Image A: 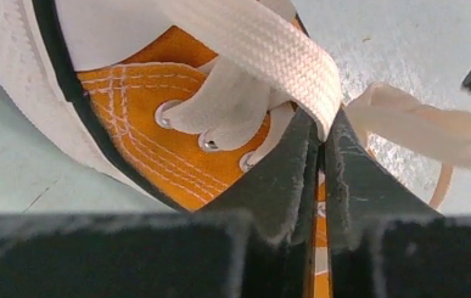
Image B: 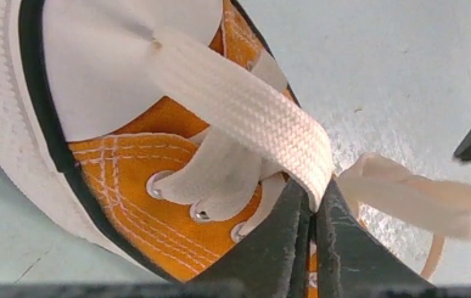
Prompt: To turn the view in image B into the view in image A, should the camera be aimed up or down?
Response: Down.

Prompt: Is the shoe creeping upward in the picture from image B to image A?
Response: Yes.

